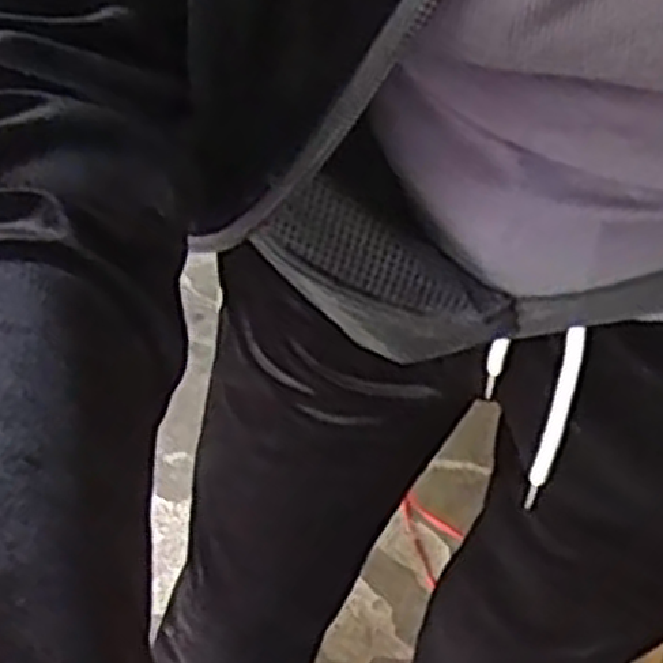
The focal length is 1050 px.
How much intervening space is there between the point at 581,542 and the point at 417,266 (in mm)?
231

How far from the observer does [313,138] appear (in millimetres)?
302

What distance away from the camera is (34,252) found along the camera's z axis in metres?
0.240

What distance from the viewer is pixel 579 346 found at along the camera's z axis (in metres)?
0.489

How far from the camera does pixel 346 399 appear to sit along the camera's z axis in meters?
0.611

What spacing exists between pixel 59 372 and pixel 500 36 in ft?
0.452

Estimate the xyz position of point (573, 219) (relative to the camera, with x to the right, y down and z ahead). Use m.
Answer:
(0.091, -0.041, 0.430)

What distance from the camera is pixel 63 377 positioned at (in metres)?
0.216

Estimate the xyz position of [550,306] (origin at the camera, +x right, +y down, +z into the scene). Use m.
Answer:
(0.090, -0.009, 0.467)

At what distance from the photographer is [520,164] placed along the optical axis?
42.7 cm

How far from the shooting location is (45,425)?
0.203 m

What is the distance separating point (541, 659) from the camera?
67.9 cm

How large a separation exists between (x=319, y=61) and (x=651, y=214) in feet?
0.625

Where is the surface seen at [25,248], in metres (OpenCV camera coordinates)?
(-0.071, -0.019, 0.238)

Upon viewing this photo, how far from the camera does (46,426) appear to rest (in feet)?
0.667
